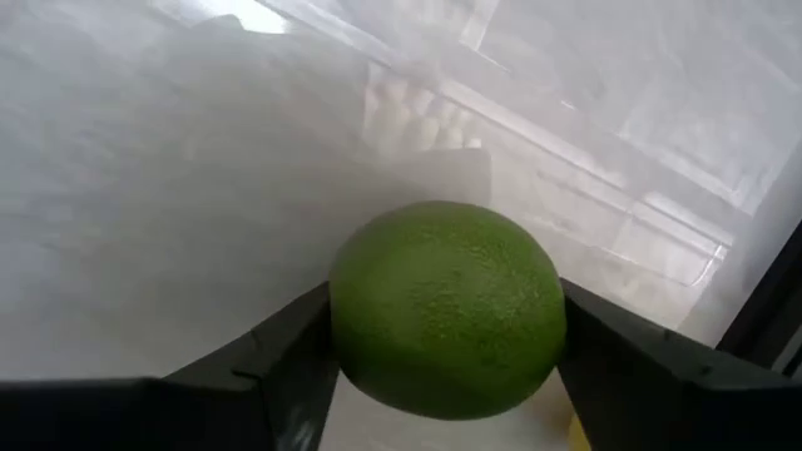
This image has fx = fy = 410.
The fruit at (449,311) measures five centimetres across.
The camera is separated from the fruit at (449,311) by eight centimetres.
